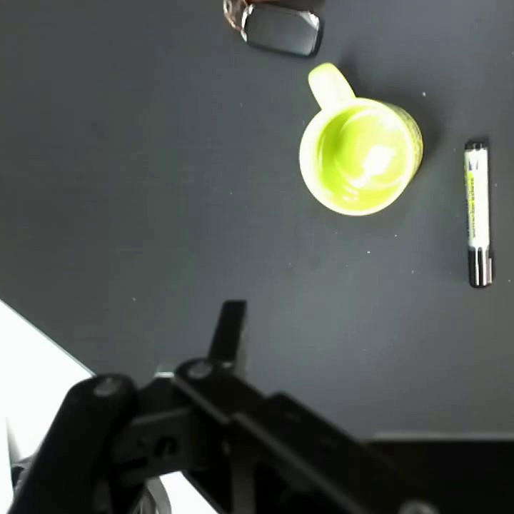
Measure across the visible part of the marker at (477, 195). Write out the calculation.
True span ≈ 13.0 cm
Edges: (475, 139), (481, 288)
Apparent span = √((481 - 475)² + (288 - 139)²) = 149 px
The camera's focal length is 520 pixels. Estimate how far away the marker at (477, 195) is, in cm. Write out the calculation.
Distance from the camera = focal length · true span / apparent span = 520 · 13.0 / 149 = 45.4 cm
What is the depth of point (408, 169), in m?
0.387
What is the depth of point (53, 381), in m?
0.681
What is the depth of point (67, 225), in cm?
61.6
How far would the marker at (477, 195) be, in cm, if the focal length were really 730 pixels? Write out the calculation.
Distance from the camera = focal length · true span / apparent span = 730 · 13.0 / 149 = 63.7 cm
